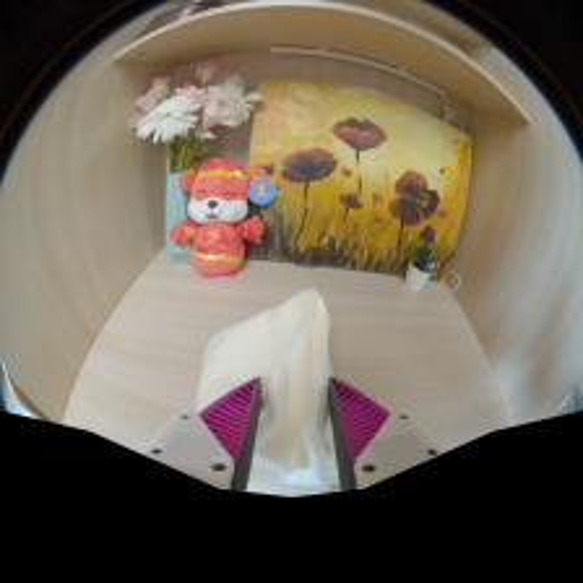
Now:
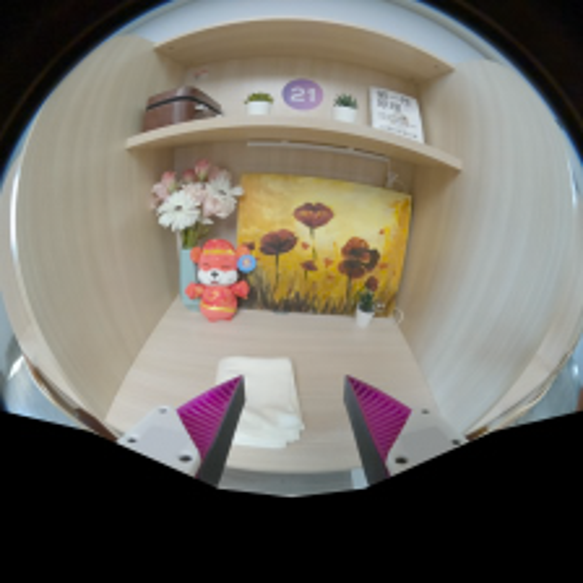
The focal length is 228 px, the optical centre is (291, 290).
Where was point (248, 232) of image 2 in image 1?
[266, 151]
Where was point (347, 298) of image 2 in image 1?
[397, 250]
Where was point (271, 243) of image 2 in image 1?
[299, 166]
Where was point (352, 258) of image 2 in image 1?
[408, 198]
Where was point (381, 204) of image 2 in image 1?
[441, 138]
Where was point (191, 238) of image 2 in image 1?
[182, 157]
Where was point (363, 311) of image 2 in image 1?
[419, 269]
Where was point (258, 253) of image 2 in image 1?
[280, 180]
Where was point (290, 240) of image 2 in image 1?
[326, 163]
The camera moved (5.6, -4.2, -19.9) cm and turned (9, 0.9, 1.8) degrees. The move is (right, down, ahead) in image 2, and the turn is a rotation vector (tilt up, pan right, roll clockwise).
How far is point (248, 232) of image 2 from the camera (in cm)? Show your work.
Same point in image 1: (266, 151)
Lens distortion: too large to triangulate
Depth ≈ 60.5 cm
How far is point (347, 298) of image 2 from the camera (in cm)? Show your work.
Same point in image 1: (397, 250)
Lens distortion: too large to triangulate
Depth ≈ 66.9 cm
